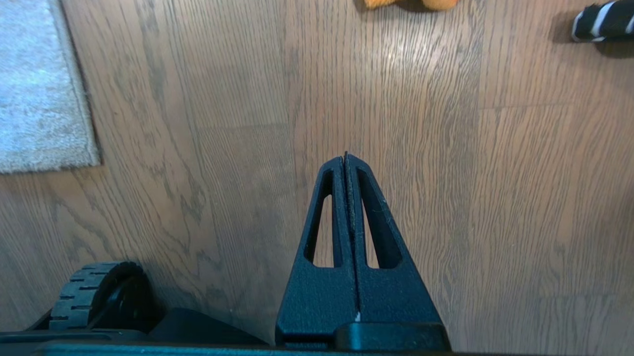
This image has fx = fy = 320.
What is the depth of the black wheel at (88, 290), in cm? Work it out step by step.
Physical size ≈ 6.0 cm
Endpoints: (74, 274), (103, 307)
Apparent size = √((103 − 74)² + (307 − 274)²) = 44 px
Distance = focal length × physical size / apparent size = 320 × 6.0 / 44 = 43.6 cm
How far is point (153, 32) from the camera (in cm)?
39.7
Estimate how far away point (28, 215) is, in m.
0.486
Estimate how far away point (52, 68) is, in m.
0.405
